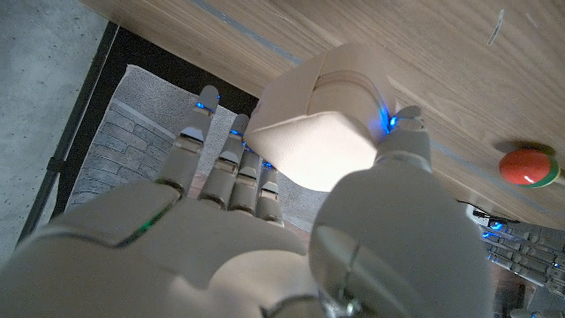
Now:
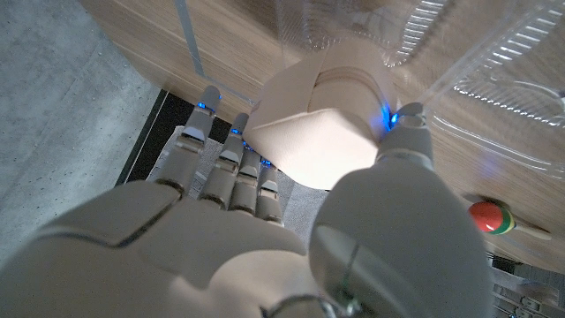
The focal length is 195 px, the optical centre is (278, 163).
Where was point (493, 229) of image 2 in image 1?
[532, 181]
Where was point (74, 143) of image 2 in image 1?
out of view
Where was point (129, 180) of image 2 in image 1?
[76, 142]
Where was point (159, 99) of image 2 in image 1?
[107, 35]
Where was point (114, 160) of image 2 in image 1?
[58, 119]
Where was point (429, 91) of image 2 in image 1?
out of view
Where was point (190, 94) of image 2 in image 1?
[146, 25]
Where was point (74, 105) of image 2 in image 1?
out of view
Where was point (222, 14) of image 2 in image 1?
out of view
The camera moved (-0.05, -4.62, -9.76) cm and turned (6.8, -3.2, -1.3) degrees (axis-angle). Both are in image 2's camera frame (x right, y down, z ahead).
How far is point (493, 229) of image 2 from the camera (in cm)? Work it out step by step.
In image 1: (532, 181)
Lens distortion: small, but non-square pixels can throw off triangulation
Depth by eye ≈ 36.8 cm
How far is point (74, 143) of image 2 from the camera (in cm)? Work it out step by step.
In image 1: out of view, so can't triangulate
Depth by eye ≈ 48.3 cm
